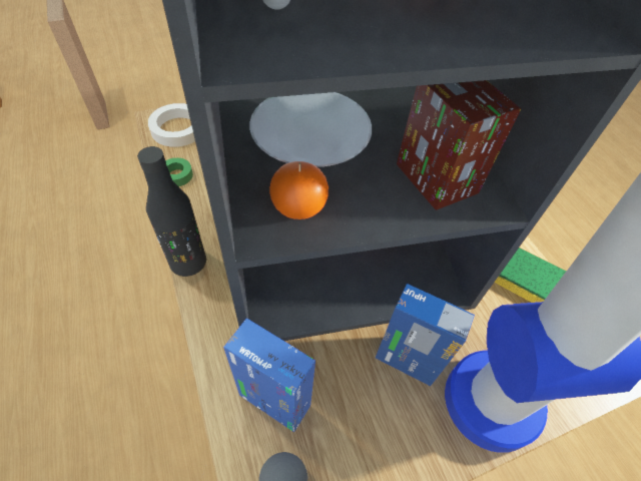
Tell me how far it is between the bottle seen at x=171, y=215 and the box seen at x=454, y=138. Measure in mm. Leave out the unit.
Answer:
369
So how far away from us is the bottle seen at x=171, y=215 in this picture in mm? Leave out the unit.
Answer:
575
From the camera, how far is the point at x=339, y=270 in mm? Leave out the unit.
Answer:
696
Which of the box seen at x=454, y=138 and the point at x=376, y=314 is at the front, depth-wise?
Answer:
box seen at x=454, y=138
